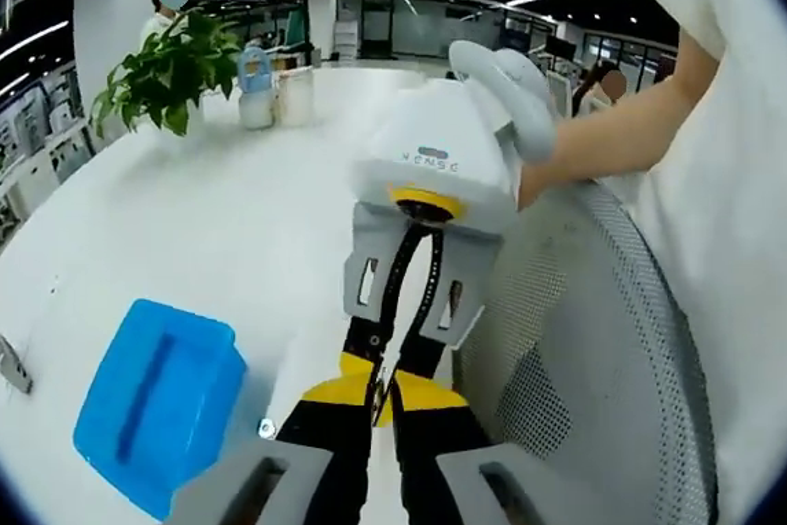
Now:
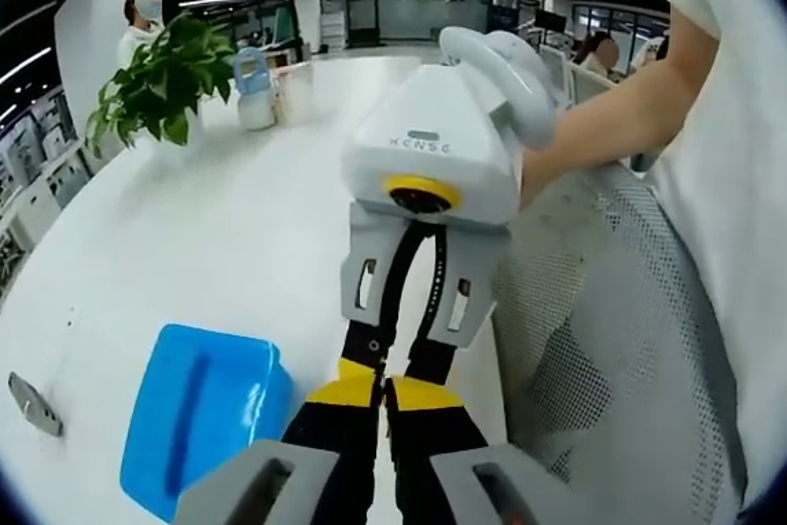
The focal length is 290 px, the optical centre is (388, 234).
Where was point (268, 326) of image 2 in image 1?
[240, 311]
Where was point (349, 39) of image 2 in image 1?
[361, 49]
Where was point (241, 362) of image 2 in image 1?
[202, 341]
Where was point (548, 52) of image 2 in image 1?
[554, 79]
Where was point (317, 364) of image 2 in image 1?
[275, 350]
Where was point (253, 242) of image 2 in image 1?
[233, 233]
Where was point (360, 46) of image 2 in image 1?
[372, 57]
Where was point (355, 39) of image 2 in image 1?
[367, 49]
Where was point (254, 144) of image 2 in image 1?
[250, 142]
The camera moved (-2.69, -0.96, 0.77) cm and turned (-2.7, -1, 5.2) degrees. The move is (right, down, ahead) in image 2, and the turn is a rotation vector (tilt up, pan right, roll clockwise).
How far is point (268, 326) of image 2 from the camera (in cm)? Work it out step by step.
Match in image 1: (240, 311)
Lens distortion: too large to triangulate
Estimated depth ≈ 25.5 cm
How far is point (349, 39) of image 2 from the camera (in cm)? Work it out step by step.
Match in image 1: (361, 49)
Lens distortion: too large to triangulate
Estimated depth ≈ 459.8 cm
